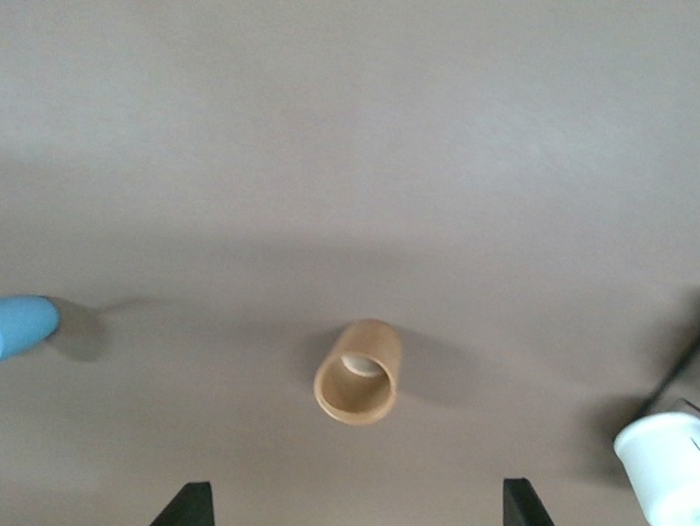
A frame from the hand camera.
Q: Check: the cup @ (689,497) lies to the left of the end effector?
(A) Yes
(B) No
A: B
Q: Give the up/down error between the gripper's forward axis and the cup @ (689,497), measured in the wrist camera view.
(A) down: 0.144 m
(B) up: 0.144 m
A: A
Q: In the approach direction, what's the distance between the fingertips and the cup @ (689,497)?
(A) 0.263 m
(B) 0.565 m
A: A
